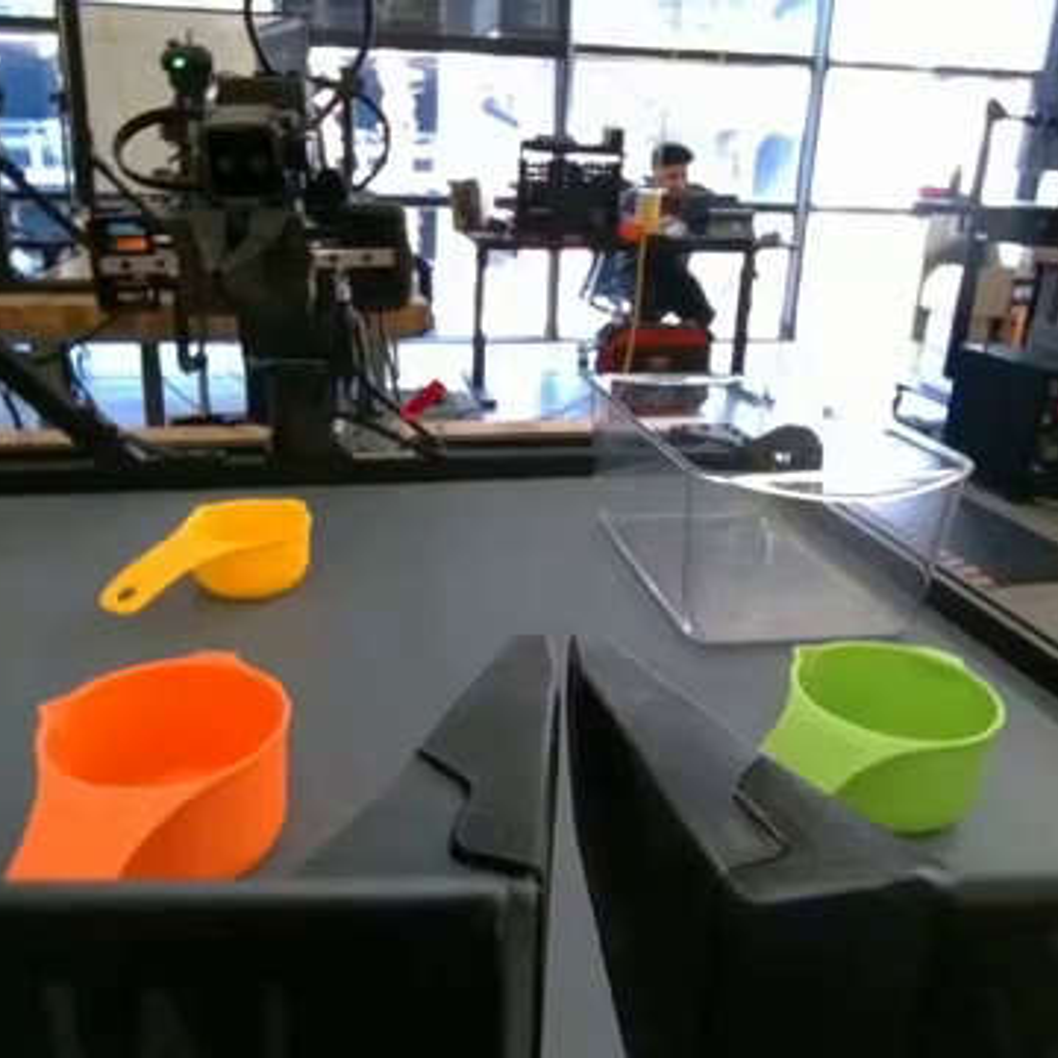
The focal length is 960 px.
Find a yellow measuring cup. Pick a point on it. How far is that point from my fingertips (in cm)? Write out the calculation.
Where the fingertips would meet: at (585, 697), depth ≈ 10.9 cm
Yellow measuring cup: at (242, 542), depth ≈ 56.0 cm
Forward = object depth - fingertip depth = 56.0 - 10.9 = 45.1 cm
Right of the fingertips ≈ -15.6 cm
Down from the fingertips ≈ -1.3 cm
Total distance = sqrt(forward^2 + right^2 + down^2) = sqrt(45.1^2 + (-15.6)^2 + (-1.3)^2) = 47.7 cm
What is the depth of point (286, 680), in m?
0.500
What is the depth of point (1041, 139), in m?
4.119
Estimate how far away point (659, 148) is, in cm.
422.8
